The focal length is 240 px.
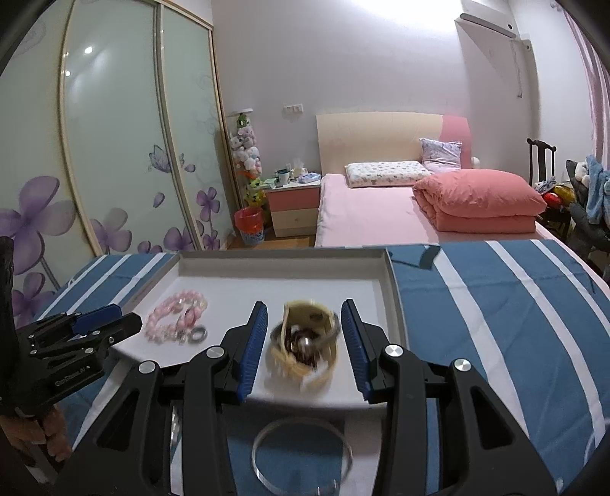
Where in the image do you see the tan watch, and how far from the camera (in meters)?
(305, 340), 0.192 meters

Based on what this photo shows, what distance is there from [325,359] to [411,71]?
92.69 inches

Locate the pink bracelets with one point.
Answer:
[175,317]

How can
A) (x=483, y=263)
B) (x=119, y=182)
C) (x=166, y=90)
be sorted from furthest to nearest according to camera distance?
1. (x=166, y=90)
2. (x=119, y=182)
3. (x=483, y=263)

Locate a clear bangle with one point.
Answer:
[301,454]

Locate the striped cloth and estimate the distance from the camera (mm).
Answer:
(477,305), 214 mm

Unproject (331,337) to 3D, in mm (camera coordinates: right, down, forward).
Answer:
(22, 74, 184)

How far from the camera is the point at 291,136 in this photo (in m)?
1.972

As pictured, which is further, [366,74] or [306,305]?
[366,74]

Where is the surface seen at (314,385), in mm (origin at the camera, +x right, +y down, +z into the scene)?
(8, 110, 166)

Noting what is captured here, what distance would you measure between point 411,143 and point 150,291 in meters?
2.136

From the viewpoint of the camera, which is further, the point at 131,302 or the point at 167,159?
the point at 167,159

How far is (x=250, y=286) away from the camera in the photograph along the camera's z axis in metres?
0.307

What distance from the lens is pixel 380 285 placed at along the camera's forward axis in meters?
0.274

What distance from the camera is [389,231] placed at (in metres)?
1.038

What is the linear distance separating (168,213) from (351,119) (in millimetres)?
1621

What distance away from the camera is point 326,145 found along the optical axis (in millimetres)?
1916

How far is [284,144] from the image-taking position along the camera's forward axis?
6.606 feet

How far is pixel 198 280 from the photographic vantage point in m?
0.335

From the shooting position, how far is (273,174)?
215.4cm

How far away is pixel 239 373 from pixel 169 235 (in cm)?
151.5
